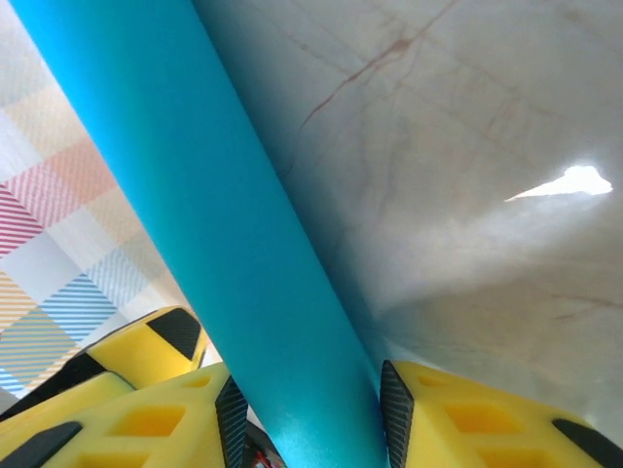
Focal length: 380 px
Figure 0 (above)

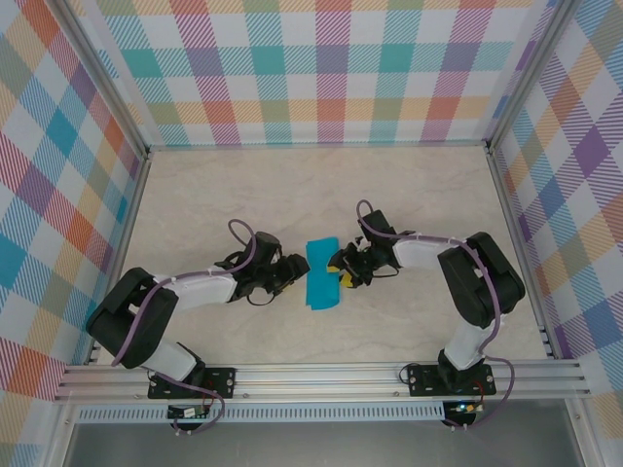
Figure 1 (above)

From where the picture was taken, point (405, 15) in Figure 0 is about 1.8 inches away.
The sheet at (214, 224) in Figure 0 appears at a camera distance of 2.5 inches.
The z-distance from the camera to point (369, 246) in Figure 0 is 3.2 inches.
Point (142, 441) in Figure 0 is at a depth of 2.3 inches.
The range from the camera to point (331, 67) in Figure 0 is 2.3 inches.
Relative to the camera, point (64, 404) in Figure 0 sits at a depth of 4.6 inches.
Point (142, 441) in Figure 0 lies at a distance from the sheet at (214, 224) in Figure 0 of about 1.4 inches.
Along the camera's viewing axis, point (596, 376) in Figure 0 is 2.5 inches out.
